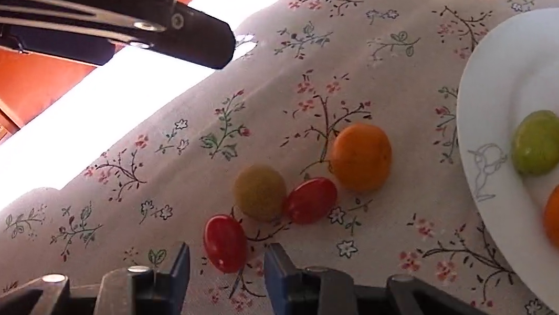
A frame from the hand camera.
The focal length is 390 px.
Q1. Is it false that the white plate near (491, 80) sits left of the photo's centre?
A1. Yes.

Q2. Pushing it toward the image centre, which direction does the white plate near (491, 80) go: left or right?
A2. Left.

